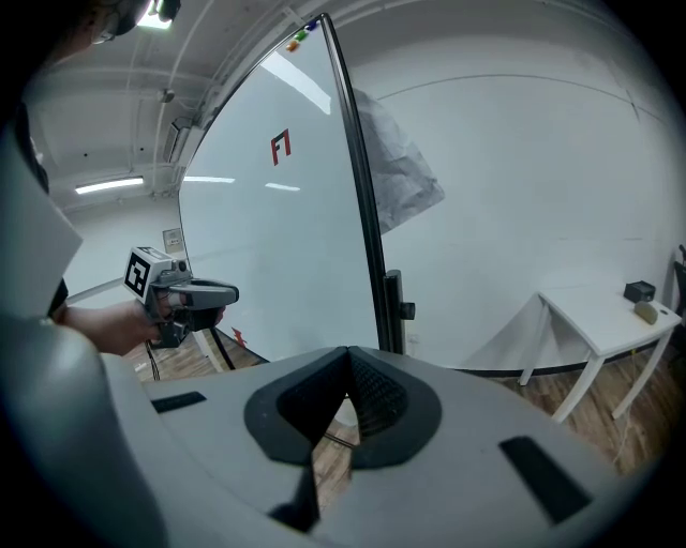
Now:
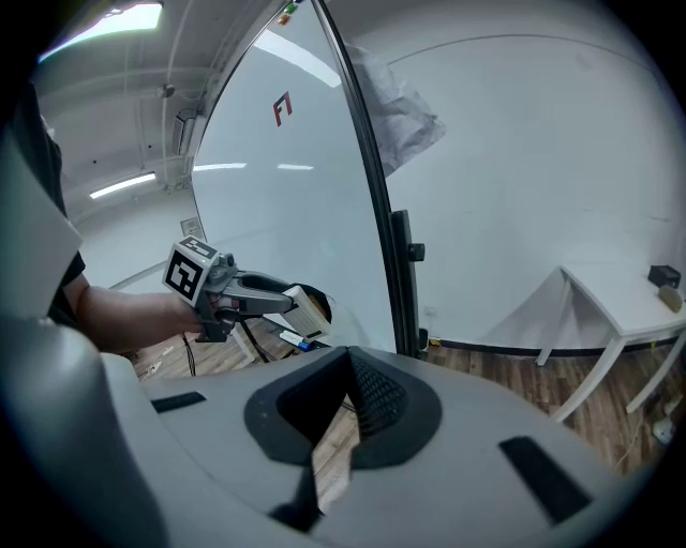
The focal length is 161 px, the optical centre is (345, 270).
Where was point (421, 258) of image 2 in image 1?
[412, 317]
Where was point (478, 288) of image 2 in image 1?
[459, 316]
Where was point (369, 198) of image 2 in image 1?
[364, 257]
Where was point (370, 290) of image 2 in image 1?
[360, 340]
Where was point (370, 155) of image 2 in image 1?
[368, 217]
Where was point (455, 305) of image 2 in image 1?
[436, 332]
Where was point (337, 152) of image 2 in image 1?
[334, 206]
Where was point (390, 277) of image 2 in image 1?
[381, 331]
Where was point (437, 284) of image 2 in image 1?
[419, 312]
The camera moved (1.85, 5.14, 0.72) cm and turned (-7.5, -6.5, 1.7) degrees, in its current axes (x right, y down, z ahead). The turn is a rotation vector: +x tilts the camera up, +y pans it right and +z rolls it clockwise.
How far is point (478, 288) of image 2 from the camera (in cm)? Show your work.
In image 1: (459, 316)
Lens distortion: too large to triangulate
Depth by eye ≈ 87.8 cm
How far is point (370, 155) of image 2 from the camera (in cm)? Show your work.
In image 1: (368, 217)
Lens distortion: too large to triangulate
Depth by eye ≈ 18.1 cm
